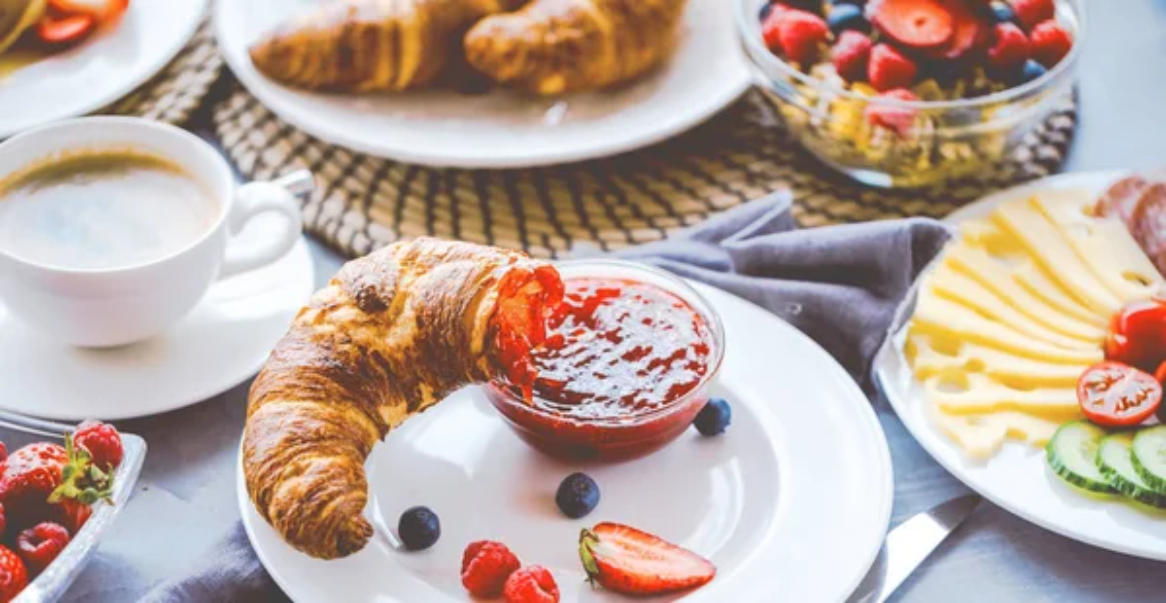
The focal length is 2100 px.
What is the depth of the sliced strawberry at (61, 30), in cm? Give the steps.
Edge pixels: (36, 31), (96, 27)
True size ~ 2.7 cm
Size in the image = sqrt((96 - 36)**2 + (31 - 27)**2) = 60 px
Depth = focal length * true size / size in the image = 2100 * 2.7 / 60 = 94.5 cm
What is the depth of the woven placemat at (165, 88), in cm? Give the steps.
Edge pixels: (103, 112), (208, 19)
True size ~ 6.3 cm
Size in the image = sqrt((208 - 103)**2 + (112 - 19)**2) = 140 px
Depth = focal length * true size / size in the image = 2100 * 6.3 / 140 = 94.5 cm
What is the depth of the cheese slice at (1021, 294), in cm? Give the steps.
Edge pixels: (948, 248), (1094, 341)
True size ~ 6.7 cm
Size in the image = sqrt((1094 - 948)**2 + (341 - 248)**2) = 173 px
Depth = focal length * true size / size in the image = 2100 * 6.7 / 173 = 81.3 cm
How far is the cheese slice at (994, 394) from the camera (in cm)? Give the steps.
Edge pixels: (925, 390), (1078, 401)
True size ~ 5.5 cm
Size in the image = sqrt((1078 - 925)**2 + (401 - 390)**2) = 153 px
Depth = focal length * true size / size in the image = 2100 * 5.5 / 153 = 75.5 cm
